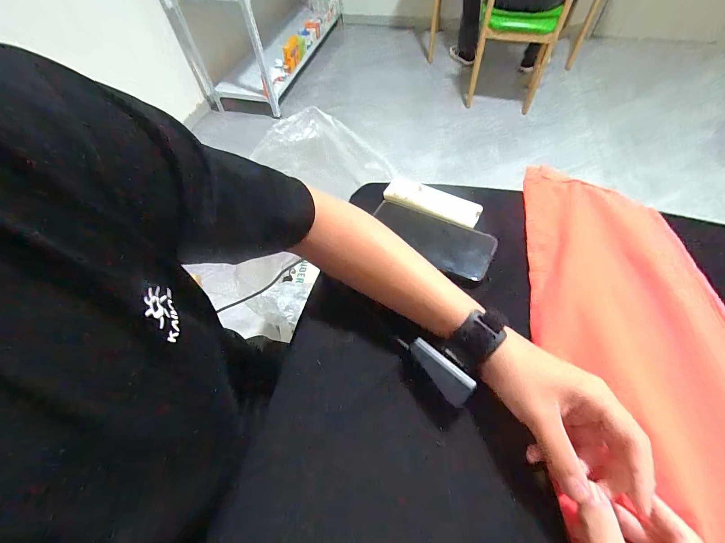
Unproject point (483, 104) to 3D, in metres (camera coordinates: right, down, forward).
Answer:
(0.734, -1.016, 1.962)

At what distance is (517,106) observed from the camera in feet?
6.222

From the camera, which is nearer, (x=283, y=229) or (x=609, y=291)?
(x=283, y=229)

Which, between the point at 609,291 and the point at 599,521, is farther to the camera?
the point at 609,291

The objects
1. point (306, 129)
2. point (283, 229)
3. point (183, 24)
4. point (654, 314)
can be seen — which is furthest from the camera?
point (183, 24)

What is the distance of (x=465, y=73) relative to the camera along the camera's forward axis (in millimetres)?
1993

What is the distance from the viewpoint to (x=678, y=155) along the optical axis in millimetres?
1633

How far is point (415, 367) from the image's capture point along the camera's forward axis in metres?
0.344

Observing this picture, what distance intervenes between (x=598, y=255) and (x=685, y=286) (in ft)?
0.297

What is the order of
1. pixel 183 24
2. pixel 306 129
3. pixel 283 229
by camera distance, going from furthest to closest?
pixel 183 24 → pixel 306 129 → pixel 283 229

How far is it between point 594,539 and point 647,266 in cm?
31.6

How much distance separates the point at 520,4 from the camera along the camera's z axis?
1729 mm

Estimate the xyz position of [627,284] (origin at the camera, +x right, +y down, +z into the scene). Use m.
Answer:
(0.313, 0.016, 0.381)

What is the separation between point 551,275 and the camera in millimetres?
393

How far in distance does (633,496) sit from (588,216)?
0.332m

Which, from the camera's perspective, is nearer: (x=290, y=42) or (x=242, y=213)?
(x=242, y=213)

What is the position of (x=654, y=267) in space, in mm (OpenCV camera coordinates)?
(350, -5, 387)

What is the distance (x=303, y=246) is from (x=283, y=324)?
35.1 cm

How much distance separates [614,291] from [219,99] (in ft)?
6.821

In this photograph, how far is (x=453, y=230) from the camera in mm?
439

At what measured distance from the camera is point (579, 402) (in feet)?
0.823

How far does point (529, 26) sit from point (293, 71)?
4.056 ft

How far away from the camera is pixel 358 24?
234.2cm
